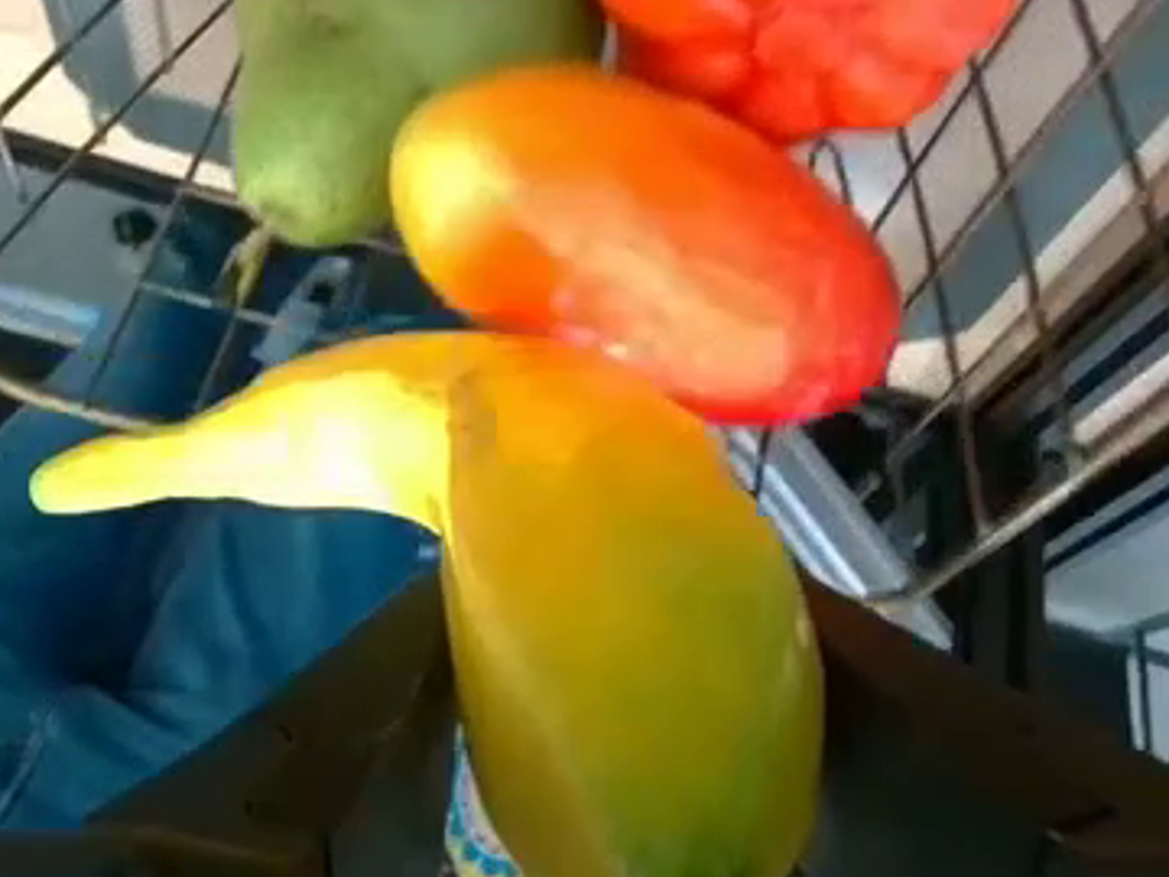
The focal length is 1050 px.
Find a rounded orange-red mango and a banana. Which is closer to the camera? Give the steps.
Rounded orange-red mango: pixel (644, 238), depth ≈ 17.4 cm
Banana: pixel (602, 631), depth ≈ 8.0 cm
Compare the depths: 8.0 < 17.4
Answer: banana
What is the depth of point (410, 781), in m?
0.078
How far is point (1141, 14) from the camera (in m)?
0.223
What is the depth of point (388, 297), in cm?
37.5
